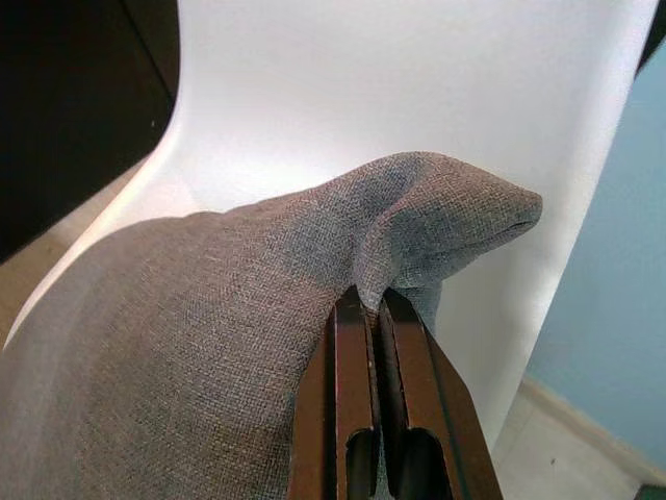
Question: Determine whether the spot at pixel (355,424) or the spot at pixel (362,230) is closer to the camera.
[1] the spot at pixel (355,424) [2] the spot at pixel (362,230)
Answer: 1

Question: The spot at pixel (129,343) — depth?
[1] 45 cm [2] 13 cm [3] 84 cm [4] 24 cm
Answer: 2

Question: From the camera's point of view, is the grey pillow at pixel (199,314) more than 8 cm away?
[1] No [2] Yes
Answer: 2

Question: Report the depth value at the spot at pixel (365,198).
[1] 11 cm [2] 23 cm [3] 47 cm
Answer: 1

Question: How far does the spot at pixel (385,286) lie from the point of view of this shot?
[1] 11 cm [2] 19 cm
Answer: 1

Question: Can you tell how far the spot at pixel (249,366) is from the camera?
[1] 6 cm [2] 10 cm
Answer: 2

